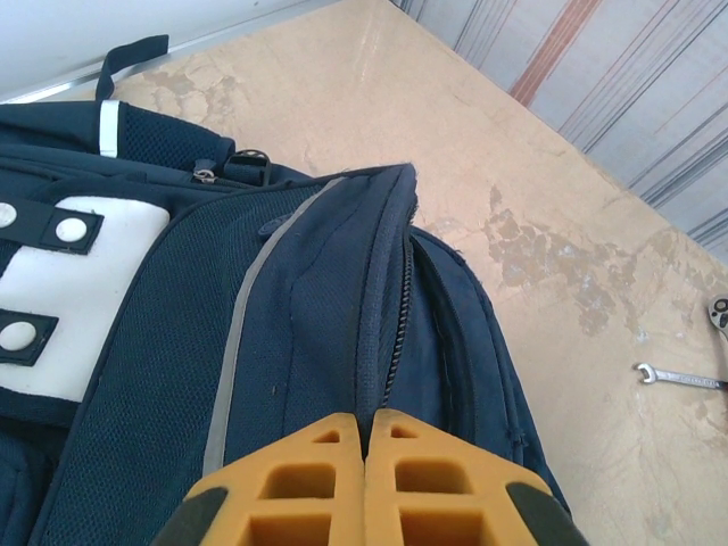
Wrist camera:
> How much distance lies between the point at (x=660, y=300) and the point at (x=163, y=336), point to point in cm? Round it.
Somewhere around 47 cm.
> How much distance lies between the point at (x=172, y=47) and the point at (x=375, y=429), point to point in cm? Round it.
Somewhere around 50 cm.
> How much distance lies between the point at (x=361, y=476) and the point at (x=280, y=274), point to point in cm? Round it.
Somewhere around 9 cm.
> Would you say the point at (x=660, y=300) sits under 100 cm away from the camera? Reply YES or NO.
YES
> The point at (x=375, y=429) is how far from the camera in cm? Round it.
Approximately 8 cm.
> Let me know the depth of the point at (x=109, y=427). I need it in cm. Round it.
Looks like 18 cm.
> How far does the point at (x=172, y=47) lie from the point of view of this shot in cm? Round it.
Roughly 46 cm.
